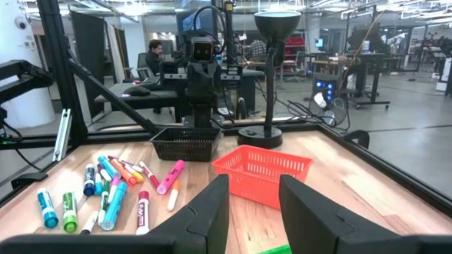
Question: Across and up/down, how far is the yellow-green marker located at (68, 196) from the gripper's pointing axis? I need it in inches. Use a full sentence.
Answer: Aligning the claw with the yellow-green marker located at (68, 196) in the gripper frame takes 11.4 inches left and 7.3 inches down.

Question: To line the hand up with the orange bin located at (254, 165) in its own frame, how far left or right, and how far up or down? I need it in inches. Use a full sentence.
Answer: To center the orange bin located at (254, 165) on the tool axis, the gripper moves 1.5 inches right and 7.0 inches down.

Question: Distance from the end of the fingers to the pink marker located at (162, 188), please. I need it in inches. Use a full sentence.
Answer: Measured at the fingertips, my distance to the pink marker located at (162, 188) is 15.2 inches.

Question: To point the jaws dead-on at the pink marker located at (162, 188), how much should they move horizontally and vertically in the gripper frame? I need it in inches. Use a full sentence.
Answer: The alignment correction needed for the pink marker located at (162, 188) in gripper coordinates is 5.4 inches left and 7.6 inches down.

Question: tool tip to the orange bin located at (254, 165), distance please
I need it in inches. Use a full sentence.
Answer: From the fingertips, the distance to the orange bin comes to 16.3 inches.

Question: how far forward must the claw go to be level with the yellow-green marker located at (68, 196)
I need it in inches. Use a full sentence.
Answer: The axial distance from the jaws to the yellow-green marker located at (68, 196) is 10.5 inches.

